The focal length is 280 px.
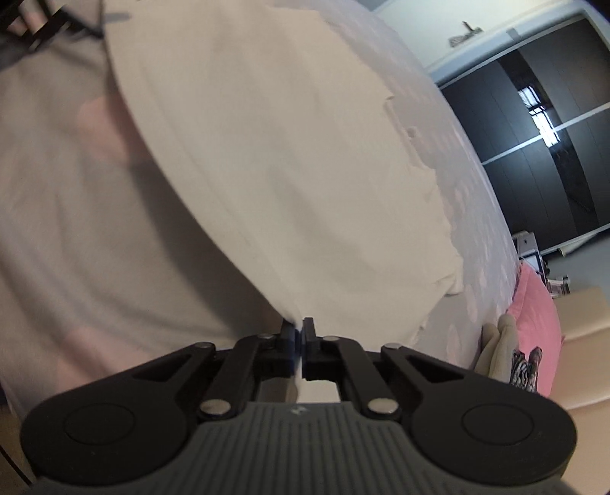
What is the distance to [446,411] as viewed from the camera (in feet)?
0.165

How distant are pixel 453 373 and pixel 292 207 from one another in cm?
16.5

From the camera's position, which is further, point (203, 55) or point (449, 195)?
point (449, 195)

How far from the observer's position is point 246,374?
0.231 ft

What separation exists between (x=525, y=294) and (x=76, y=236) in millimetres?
1252

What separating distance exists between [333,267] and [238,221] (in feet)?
0.270

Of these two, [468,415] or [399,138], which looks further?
[399,138]

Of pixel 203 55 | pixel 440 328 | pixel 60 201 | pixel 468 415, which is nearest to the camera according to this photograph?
pixel 468 415

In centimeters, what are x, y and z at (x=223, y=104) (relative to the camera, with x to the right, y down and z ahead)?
(-6.1, -11.8, 19.4)

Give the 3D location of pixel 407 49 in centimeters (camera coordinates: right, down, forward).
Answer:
(57.4, -111.9, 117.0)

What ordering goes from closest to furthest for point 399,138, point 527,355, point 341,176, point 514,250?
point 341,176 → point 399,138 → point 527,355 → point 514,250

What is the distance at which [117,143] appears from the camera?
0.495ft

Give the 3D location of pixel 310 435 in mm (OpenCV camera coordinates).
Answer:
(2, 35, 48)

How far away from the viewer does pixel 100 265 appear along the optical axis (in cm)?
12.7

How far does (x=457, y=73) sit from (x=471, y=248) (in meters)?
2.158

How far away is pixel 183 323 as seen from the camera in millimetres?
151

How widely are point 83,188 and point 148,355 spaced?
0.105 m

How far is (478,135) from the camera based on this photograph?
192.9 cm

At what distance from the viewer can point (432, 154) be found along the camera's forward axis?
608mm

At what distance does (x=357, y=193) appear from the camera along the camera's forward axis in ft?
0.947

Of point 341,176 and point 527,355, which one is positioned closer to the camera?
point 341,176

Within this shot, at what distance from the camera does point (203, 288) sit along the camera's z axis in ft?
0.545

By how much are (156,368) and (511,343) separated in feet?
1.908
